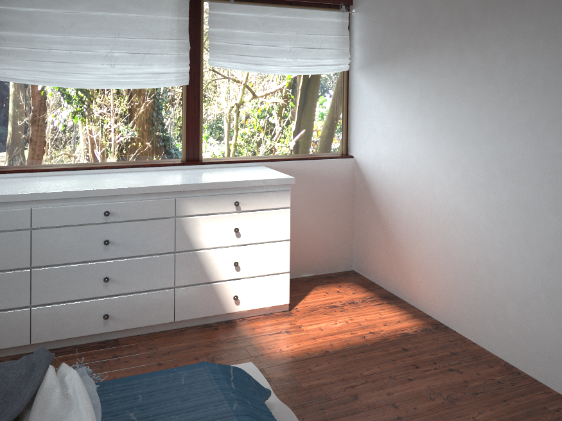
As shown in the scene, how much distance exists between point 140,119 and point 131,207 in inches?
34.3

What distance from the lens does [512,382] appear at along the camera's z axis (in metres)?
3.01

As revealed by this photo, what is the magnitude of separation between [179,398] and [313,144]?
2586 millimetres

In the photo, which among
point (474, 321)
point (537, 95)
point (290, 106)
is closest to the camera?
point (537, 95)

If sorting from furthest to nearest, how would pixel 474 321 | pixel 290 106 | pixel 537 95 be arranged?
pixel 290 106, pixel 474 321, pixel 537 95

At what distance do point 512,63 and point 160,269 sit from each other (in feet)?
7.58

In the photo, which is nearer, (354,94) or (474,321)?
(474,321)

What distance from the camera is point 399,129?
3900 mm

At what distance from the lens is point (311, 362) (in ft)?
10.5

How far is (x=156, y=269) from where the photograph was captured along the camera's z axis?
11.3 ft

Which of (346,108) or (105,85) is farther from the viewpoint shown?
(346,108)

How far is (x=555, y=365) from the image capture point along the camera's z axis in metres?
2.91

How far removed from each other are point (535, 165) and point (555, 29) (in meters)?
0.69

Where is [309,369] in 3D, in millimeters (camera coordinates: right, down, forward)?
(149, 807, 3137)

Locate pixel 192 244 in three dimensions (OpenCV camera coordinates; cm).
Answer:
(-53, 20, 350)

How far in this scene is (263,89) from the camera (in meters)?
4.22

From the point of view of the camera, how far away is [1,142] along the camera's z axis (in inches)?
142

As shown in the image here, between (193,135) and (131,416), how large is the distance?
2290 mm

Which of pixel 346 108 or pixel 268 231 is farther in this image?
pixel 346 108

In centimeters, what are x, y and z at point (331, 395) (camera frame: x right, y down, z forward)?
(24, 86, 289)

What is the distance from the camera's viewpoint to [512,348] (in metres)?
3.17

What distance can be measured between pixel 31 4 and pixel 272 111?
1.84 metres

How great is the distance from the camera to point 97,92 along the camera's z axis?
12.4 feet
